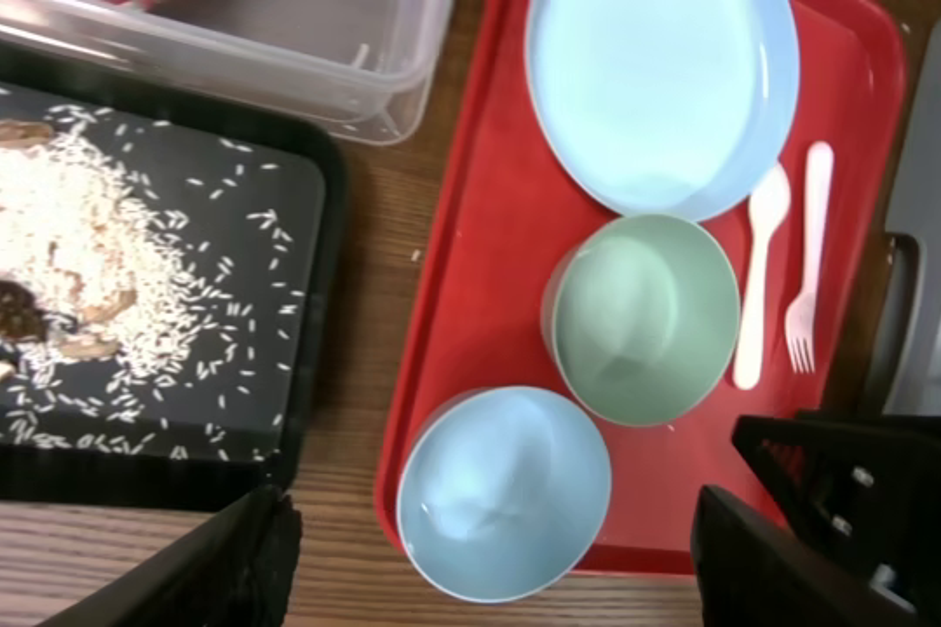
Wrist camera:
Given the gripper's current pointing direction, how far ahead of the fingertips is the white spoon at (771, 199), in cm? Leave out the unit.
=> 29.9
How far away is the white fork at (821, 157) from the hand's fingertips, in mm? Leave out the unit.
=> 390
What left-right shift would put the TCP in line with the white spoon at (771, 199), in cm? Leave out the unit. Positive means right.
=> 18.2
